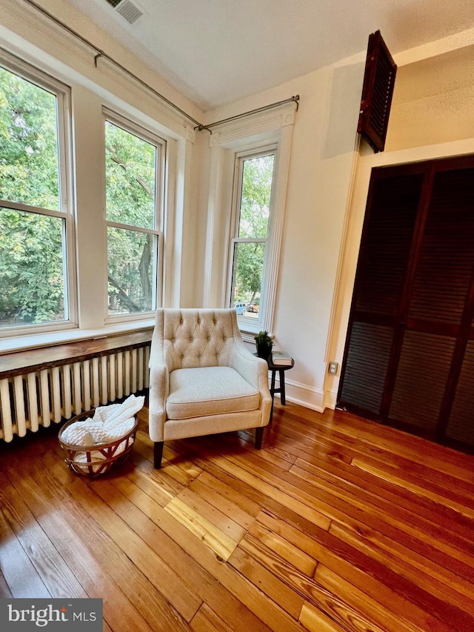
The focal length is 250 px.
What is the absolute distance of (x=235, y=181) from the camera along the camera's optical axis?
2.63 m

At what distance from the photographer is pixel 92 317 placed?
2.03 meters

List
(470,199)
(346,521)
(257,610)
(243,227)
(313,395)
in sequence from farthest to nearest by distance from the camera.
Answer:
(243,227), (313,395), (470,199), (346,521), (257,610)

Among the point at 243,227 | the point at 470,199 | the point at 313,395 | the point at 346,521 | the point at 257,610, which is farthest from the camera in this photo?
the point at 243,227

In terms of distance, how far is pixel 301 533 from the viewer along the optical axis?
1.15m

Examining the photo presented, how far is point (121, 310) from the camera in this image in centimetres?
231

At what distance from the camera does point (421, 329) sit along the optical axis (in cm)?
186

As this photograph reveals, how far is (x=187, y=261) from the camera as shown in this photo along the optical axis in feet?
8.82

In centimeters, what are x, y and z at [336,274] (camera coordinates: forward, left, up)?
(202, -82, 34)

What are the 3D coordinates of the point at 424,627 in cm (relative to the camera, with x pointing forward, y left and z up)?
(87, -66, -110)

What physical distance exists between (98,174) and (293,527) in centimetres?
260

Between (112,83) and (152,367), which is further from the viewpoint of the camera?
(112,83)

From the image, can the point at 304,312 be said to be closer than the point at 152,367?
No

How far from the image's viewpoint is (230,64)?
76.2 inches

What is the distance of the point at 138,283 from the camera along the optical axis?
243cm

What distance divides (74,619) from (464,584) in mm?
1477

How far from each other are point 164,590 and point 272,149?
3087mm

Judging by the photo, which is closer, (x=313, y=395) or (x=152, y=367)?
(x=152, y=367)

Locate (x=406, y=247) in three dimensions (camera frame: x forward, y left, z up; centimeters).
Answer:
(187, -129, 52)

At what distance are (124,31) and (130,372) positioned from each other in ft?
8.15

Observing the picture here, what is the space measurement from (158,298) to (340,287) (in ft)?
5.92

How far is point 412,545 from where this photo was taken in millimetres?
1136

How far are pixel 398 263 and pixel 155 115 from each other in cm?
236
